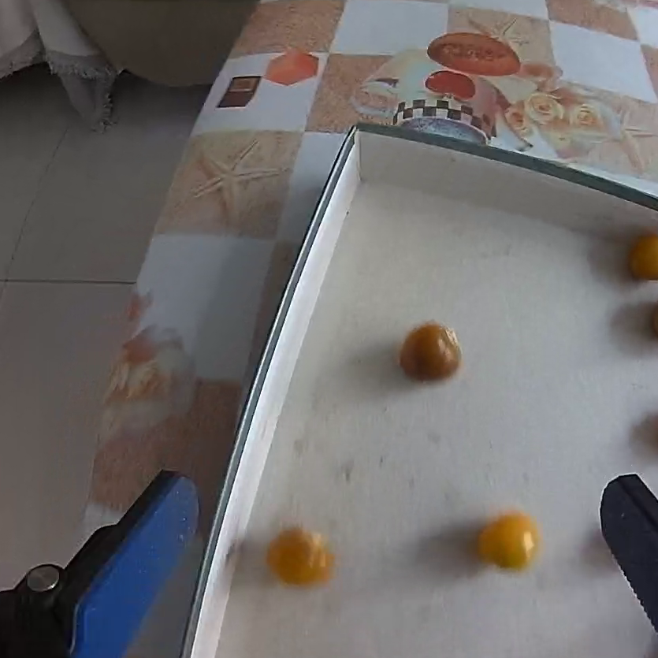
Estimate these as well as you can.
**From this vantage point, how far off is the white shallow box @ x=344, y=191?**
It's roughly 0.19 meters from the lens.

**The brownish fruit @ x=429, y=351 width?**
0.02 meters or so.

